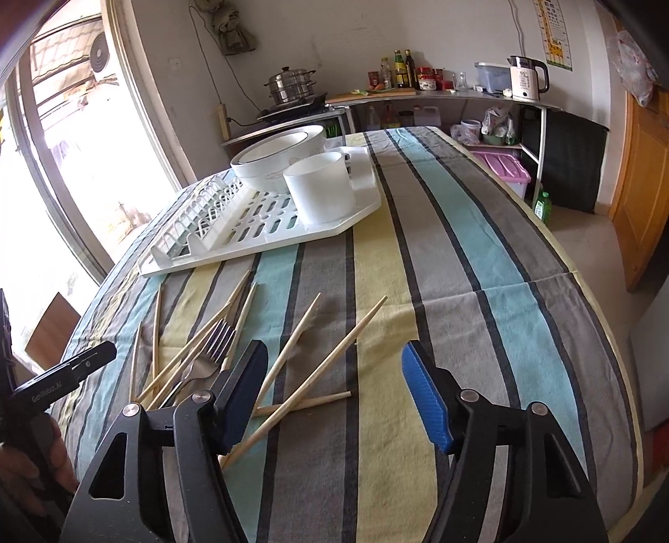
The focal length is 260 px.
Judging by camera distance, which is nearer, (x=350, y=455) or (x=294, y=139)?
(x=350, y=455)

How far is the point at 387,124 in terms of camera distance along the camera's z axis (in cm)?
129.2

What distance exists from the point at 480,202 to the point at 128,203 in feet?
12.676

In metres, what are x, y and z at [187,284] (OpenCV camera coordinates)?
(-0.178, 0.005, 0.282)

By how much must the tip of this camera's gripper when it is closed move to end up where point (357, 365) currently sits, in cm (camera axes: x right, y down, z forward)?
(1.6, 2.1, 3.6)

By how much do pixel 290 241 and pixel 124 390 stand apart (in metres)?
0.246

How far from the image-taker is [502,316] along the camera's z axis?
0.159 meters

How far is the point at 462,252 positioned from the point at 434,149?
11.35 inches

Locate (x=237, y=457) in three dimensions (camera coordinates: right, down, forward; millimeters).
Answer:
(-62, 117, 131)

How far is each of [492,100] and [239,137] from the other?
1.318m

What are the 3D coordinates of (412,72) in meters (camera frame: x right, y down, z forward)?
(0.458, -1.199, 1.072)

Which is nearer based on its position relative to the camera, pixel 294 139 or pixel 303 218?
pixel 303 218

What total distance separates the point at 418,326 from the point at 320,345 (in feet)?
0.235

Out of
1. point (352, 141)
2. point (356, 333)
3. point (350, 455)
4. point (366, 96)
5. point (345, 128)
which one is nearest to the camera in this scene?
point (350, 455)

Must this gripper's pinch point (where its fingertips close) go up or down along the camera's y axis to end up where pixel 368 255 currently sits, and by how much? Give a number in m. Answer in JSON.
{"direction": "up", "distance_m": 0.059}

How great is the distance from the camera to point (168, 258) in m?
0.317

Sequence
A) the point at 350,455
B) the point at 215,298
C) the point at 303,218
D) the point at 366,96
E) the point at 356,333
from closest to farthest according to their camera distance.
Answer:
1. the point at 350,455
2. the point at 356,333
3. the point at 215,298
4. the point at 303,218
5. the point at 366,96

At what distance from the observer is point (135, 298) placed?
0.297 m

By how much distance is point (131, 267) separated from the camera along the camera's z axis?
382 mm

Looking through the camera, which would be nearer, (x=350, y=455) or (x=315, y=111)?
(x=350, y=455)

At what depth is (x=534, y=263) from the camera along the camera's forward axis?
181 millimetres

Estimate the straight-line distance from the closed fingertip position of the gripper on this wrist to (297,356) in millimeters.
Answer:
61

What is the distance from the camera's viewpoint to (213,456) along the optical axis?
5.2 cm

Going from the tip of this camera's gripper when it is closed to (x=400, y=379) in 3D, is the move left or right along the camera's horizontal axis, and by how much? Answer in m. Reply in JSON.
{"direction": "right", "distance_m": 0.042}

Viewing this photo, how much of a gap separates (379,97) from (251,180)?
0.959 meters

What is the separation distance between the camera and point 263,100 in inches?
54.81

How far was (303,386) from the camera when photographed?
0.510 ft
